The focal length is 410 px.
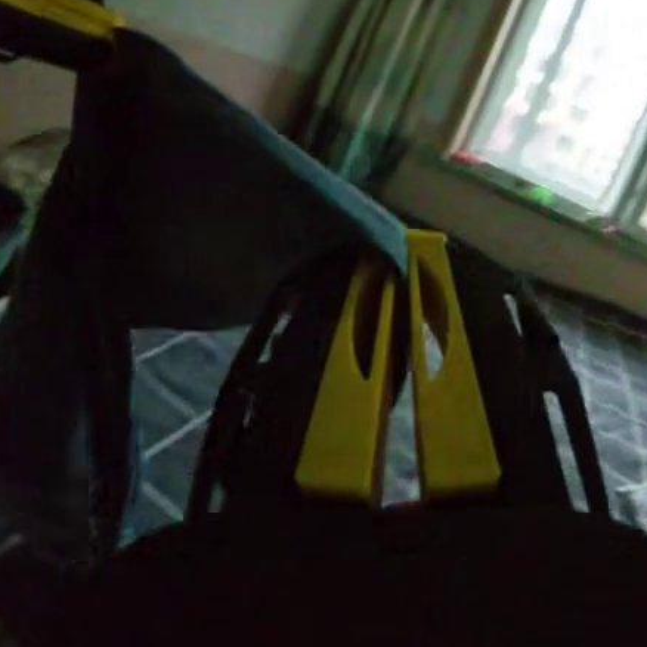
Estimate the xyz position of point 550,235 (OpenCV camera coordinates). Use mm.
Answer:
(1234, -455, 2008)

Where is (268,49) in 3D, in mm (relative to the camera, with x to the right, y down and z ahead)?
(-336, -1305, 1767)

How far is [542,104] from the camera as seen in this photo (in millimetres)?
2011

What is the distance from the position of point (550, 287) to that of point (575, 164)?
0.787 metres

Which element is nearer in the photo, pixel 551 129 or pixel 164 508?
pixel 164 508

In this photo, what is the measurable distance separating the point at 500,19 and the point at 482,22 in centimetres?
10.6

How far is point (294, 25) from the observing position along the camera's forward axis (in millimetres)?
1793

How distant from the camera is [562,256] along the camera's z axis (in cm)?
201.0

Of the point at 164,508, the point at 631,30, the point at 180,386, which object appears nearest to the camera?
the point at 164,508

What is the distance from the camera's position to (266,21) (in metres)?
1.655

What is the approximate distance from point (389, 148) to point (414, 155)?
0.507ft

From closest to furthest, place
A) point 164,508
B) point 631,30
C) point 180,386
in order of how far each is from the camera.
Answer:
point 164,508 → point 180,386 → point 631,30

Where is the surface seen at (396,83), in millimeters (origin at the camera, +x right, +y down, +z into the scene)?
(359, -1309, 2007)

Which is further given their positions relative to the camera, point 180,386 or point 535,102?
point 535,102

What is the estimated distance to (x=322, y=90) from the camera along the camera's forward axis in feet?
6.748

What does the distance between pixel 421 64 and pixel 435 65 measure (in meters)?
0.079

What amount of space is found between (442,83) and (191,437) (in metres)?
2.189

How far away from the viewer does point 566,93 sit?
1.920 m

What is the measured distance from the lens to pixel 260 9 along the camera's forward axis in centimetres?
158.8

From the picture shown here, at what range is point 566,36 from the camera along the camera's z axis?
179.4 centimetres

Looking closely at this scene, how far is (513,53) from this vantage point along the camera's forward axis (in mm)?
1953

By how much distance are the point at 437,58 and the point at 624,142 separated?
4.089 feet

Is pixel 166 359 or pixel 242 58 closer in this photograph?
pixel 166 359
